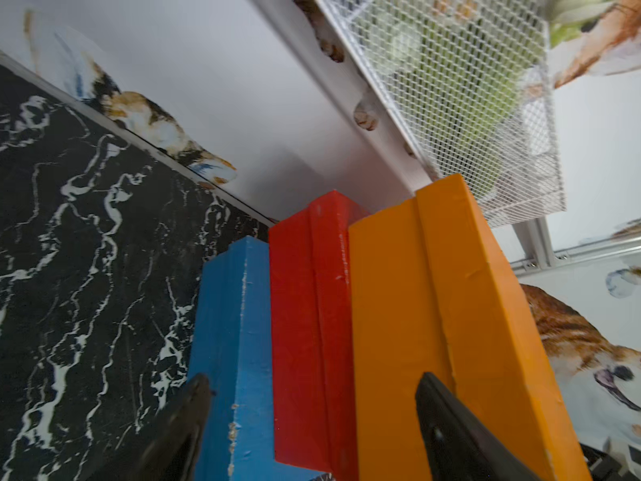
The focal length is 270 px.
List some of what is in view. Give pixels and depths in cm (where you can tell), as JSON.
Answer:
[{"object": "blue box", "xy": [226, 333], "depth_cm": 30.5}, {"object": "red box", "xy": [301, 325], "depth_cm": 29.3}, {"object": "orange box", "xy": [439, 333], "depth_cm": 18.8}, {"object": "black marble tabletop", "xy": [44, 249], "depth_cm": 27.2}, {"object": "white mesh basket", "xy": [481, 105]}]

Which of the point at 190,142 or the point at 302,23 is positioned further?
the point at 190,142

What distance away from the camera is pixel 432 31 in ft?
0.563

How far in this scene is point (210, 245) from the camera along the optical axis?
42.5 cm

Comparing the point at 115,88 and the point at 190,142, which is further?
the point at 190,142

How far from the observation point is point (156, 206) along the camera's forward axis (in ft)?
1.234

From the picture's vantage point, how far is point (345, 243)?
10.84 inches

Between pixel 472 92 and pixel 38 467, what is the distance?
464 millimetres

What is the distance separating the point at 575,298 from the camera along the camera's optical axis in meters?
0.624

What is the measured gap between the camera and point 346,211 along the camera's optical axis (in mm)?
300

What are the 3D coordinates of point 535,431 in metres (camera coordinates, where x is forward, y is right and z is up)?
(0.139, 0.108, -0.090)

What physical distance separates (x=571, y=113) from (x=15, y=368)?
687mm

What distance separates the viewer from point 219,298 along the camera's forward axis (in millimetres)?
341

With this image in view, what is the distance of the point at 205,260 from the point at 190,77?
23.8cm

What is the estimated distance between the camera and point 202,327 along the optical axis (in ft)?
1.153

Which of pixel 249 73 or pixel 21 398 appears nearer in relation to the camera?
pixel 21 398

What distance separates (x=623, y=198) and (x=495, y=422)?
2.001 feet

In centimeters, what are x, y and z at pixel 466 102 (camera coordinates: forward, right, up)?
(21.5, 11.7, 10.4)
